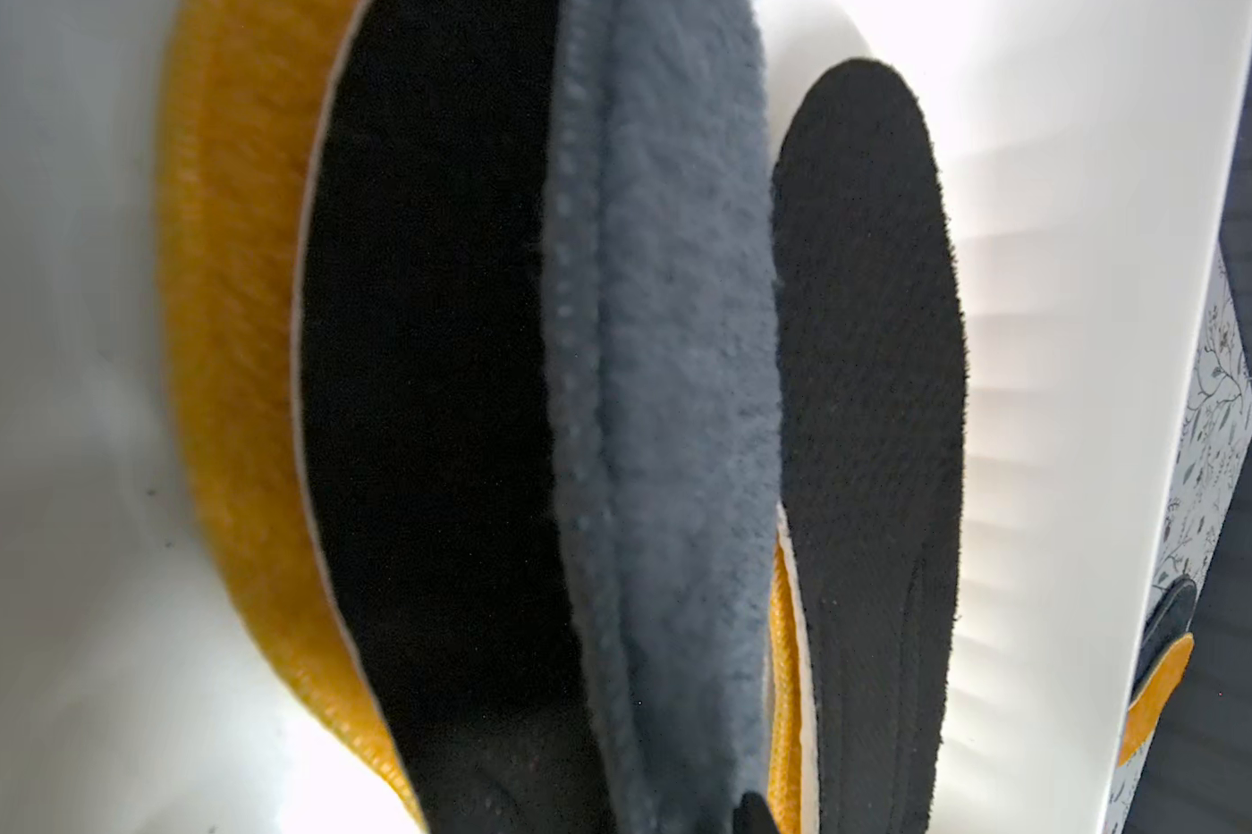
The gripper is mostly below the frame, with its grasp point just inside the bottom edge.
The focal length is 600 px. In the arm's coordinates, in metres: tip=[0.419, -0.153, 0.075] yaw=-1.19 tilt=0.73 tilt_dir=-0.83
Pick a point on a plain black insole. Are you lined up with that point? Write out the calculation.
Plain black insole: at (870, 324)
Where the gripper would land if lowered straight down: (681, 826)
Gap right in the image ≈ 0.080 m
Gap up in the image ≈ 0.073 m
Image right, in the arm's axes = (cos(yaw), sin(yaw)) = (cos(-1.19), sin(-1.19)) = (0.372, -0.928)
Image up, in the arm's axes = (-sin(yaw), cos(yaw)) = (0.928, 0.372)
Move = gap right · image right + gap up · image up = 0.080 · (0.372, -0.928) + 0.073 · (0.928, 0.372) = (0.098, -0.047) m
New position = tip + move = (0.419, -0.153) + (0.098, -0.047) = (0.517, -0.200) m
Distance to move = √(0.098² + (-0.047)²) = 0.109 m
Lined up (within 0.02 m)? 0.109 ≥ 0.02, so no
